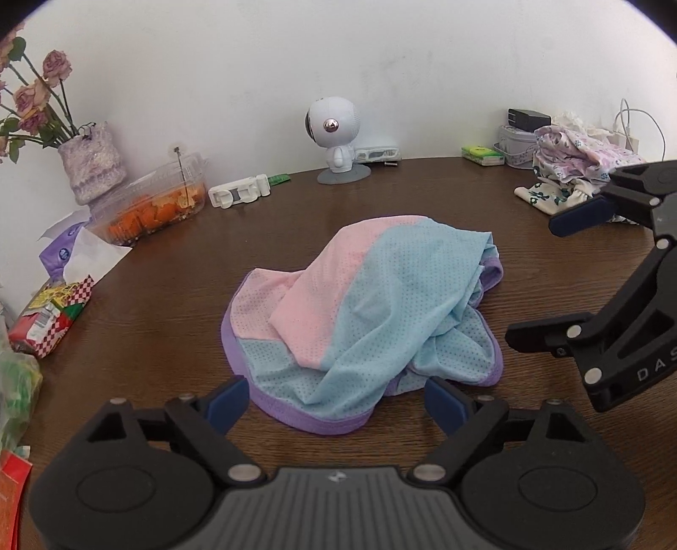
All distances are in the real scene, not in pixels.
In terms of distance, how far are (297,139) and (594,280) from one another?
1.631 feet

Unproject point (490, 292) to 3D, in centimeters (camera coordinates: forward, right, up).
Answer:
(22.4, 11.8, 1.1)

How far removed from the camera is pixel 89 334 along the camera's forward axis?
0.922ft

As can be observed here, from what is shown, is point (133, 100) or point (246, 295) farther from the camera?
point (133, 100)

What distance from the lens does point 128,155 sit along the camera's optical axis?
1.684ft

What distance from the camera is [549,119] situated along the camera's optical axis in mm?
360

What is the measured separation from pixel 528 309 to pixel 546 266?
6.6 cm

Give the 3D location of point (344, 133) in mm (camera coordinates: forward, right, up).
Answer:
(396, 9, 245)

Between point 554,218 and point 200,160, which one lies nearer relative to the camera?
point 554,218

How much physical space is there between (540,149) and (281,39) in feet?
1.425

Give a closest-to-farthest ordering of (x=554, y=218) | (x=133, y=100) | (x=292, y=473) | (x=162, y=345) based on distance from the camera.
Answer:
(x=292, y=473) < (x=554, y=218) < (x=162, y=345) < (x=133, y=100)

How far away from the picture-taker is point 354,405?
0.523 ft

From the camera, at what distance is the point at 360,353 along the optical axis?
0.561 ft

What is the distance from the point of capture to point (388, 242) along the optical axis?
0.216 meters

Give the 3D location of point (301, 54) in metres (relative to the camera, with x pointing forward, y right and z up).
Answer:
(0.393, -0.060, 0.415)

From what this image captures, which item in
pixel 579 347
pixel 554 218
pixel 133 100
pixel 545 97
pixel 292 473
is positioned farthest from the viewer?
pixel 133 100

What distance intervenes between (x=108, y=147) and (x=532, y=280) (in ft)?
2.383

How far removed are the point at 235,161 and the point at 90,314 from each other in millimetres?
380

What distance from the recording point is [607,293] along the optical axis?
195mm

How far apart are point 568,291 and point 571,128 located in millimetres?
379

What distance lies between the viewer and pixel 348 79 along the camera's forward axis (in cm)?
42.0

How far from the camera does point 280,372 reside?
7.50 inches

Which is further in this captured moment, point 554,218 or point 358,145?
point 358,145
